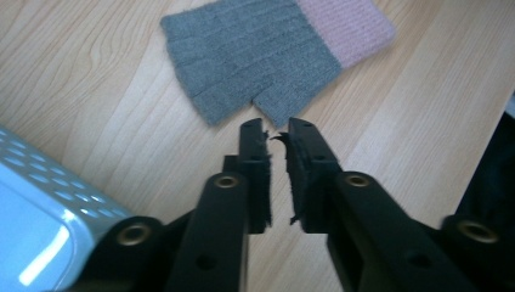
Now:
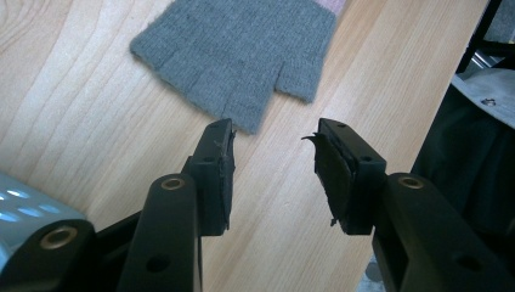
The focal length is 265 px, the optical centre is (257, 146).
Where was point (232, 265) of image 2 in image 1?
[269, 281]
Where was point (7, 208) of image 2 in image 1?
[91, 208]
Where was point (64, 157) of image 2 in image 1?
[132, 172]
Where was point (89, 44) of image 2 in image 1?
[156, 80]
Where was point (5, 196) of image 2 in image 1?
[89, 199]
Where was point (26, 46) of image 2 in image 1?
[111, 84]
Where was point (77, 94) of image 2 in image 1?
[144, 120]
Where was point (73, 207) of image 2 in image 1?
[135, 214]
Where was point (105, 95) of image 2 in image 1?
[165, 121]
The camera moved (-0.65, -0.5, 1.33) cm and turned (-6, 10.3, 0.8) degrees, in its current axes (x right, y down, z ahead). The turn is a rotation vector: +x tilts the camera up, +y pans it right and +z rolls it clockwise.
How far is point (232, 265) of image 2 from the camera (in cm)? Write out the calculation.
Same point in image 1: (269, 281)
Lens distortion: small
Corrected for the turn = (269, 281) rotated by (6, -10.3, -0.8) degrees = (223, 249)
Shift in y = 249 - 265 = -16 px
Pixels from centre = 249 - 146 = 103 px
Depth = (focal length · move down - pixels from centre · move ahead) / shift = (265 · (-0.5) - 103 · 1.33) / (-16) = (-132.5 - 136.99) / (-16) = -269.49 / (-16) = 16.8 cm
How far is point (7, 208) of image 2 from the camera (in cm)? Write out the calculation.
Same point in image 1: (91, 208)
Lens distortion: small
Corrected for the turn = (91, 208) rotated by (6, -10.3, -0.8) degrees = (21, 189)
Shift in y = 189 - 208 = -19 px
Pixels from centre = 189 - 146 = 43 px
Depth = (focal length · move down - pixels from centre · move ahead) / shift = (265 · (-0.5) - 43 · 1.33) / (-19) = (-132.5 - 57.19) / (-19) = -189.69 / (-19) = 10.0 cm
